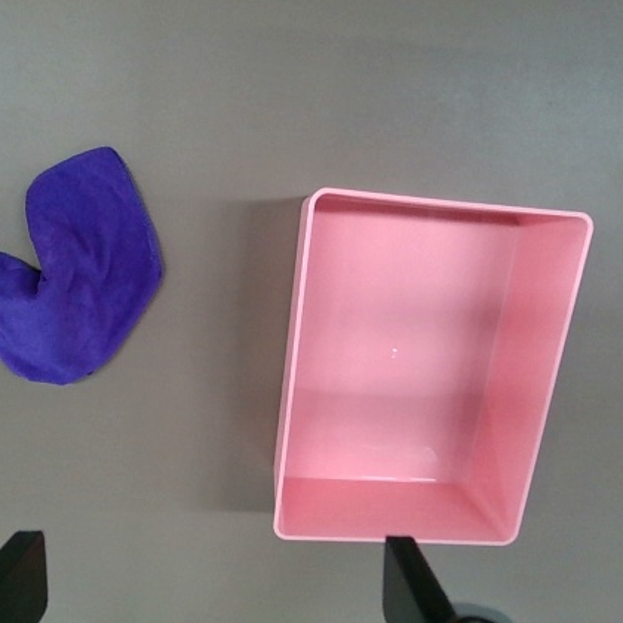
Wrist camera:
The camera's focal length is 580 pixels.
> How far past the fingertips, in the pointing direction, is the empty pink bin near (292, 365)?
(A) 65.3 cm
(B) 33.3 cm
(B) 33.3 cm
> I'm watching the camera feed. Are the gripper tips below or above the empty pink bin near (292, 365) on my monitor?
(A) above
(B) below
(B) below
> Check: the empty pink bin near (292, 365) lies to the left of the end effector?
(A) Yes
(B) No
(B) No
